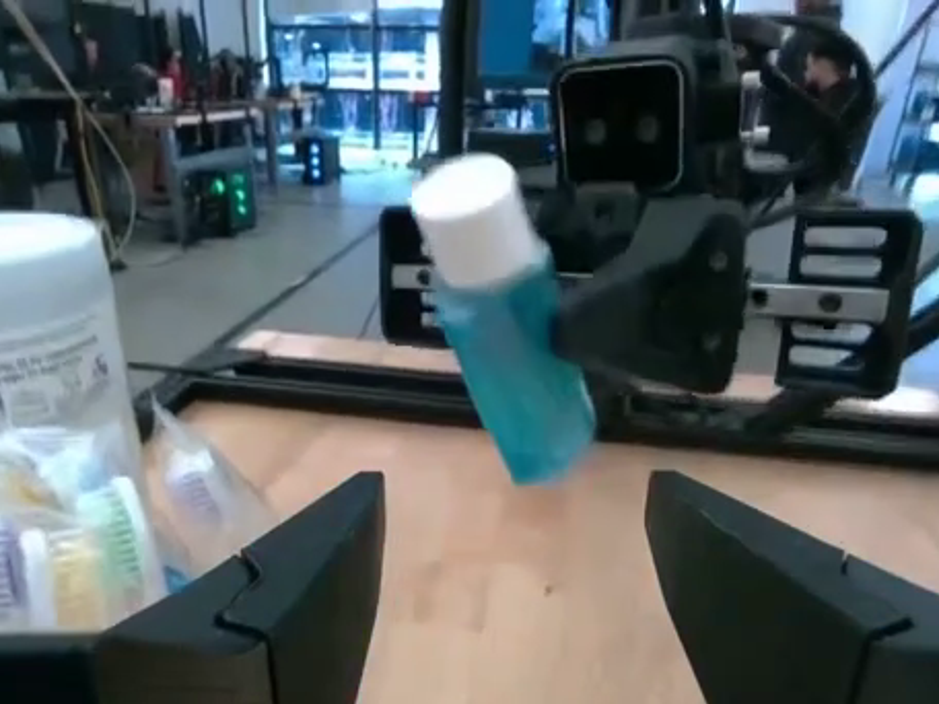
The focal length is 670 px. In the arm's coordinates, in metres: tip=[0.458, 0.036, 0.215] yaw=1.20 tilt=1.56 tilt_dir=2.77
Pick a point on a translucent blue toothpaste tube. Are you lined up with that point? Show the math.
Translucent blue toothpaste tube: pixel (497, 287)
Where the gripper would land if lowered straight down: below the image
Error right in the image ≈ -0.001 m
Error up in the image ≈ 0.046 m
Image right, in the arm's axes = (cos(yaw), sin(yaw)) = (cos(1.20), sin(1.20)) = (0.362, 0.932)
Image up, in the arm's axes = (-sin(yaw), cos(yaw)) = (-0.932, 0.362)
Move = error right × image right + error up × image up = -0.001 × (0.362, 0.932) + 0.046 × (-0.932, 0.362) = (-0.043, 0.016) m
Target = tip + move = (0.458, 0.036) + (-0.043, 0.016) = (0.415, 0.052) m
Distance to move = √((-0.043)² + 0.016²) = 0.046 m
Lined up (within 0.02 m)? 0.046 ≥ 0.02, so no
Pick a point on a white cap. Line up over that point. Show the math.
White cap: pixel (470, 213)
Where the gripper would land if lowered straight down: below the image
Error right in the image ≈ -0.008 m
Error up in the image ≈ 0.040 m
Image right, in the arm's axes = (cos(yaw), sin(yaw)) = (cos(1.20), sin(1.20)) = (0.362, 0.932)
Image up, in the arm's axes = (-sin(yaw), cos(yaw)) = (-0.932, 0.362)
Move = error right × image right + error up × image up = -0.008 × (0.362, 0.932) + 0.040 × (-0.932, 0.362) = (-0.040, 0.007) m
Target = tip + move = (0.458, 0.036) + (-0.040, 0.007) = (0.418, 0.043) m
Distance to move = √((-0.040)² + 0.007²) = 0.041 m
Lined up already (within 0.02 m)? 0.041 ≥ 0.02, so no
